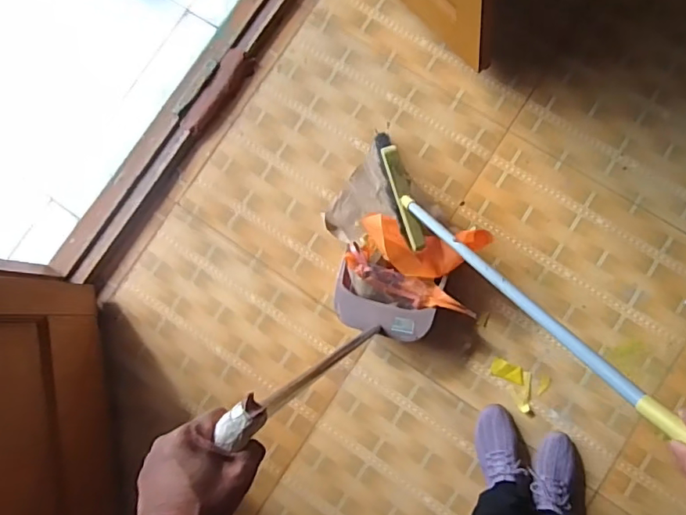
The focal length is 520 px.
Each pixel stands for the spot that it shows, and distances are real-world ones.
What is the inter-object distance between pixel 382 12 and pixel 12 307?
3.957ft

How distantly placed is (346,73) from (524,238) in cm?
64.6

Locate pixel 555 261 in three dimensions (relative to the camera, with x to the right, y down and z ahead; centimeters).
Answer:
(52.0, 1.0, 119.3)

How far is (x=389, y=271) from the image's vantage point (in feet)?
3.76

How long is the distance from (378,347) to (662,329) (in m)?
0.68

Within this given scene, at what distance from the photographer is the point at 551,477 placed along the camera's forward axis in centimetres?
108.0

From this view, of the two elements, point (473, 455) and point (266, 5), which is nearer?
point (473, 455)

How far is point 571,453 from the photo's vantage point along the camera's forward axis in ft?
3.62

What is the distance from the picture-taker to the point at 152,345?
1427 mm

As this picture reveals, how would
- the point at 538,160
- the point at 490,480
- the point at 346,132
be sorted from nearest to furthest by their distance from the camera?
the point at 490,480
the point at 538,160
the point at 346,132

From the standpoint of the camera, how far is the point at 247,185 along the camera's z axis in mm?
1401

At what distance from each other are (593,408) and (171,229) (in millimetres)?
1145

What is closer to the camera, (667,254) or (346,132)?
(667,254)

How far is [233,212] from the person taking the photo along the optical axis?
4.600ft

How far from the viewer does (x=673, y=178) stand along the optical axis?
1.16m

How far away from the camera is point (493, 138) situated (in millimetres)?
1266

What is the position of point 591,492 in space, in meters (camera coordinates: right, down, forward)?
(0.575, 0.543, 1.127)

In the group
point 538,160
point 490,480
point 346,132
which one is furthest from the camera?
point 346,132

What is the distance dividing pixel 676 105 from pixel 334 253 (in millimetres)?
931

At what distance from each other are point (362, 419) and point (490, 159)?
71.3cm

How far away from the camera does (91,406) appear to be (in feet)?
4.34

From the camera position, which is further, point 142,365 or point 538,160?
point 142,365

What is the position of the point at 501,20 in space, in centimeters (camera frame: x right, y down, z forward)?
(41.1, -61.4, 127.7)
